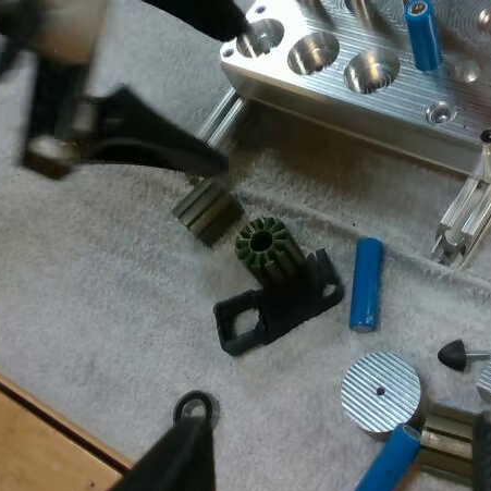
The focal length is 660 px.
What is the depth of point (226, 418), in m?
0.443
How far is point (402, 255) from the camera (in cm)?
45.7
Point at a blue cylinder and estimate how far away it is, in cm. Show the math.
Pixel: (369, 247)
Edges: (363, 332), (369, 239)
Size in the image = √((369 - 363)² + (332 - 239)²) = 93 px
Physical size ≈ 6.5 cm
Distance = focal length × physical size / size in the image = 660 × 6.5 / 93 = 46.1 cm
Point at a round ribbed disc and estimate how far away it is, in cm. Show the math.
Pixel: (381, 389)
Edges: (381, 353), (381, 432)
Size in the image = 432 - 353 = 79 px
Physical size ≈ 4.8 cm
Distance = focal length × physical size / size in the image = 660 × 4.8 / 79 = 40.1 cm
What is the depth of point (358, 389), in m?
0.397
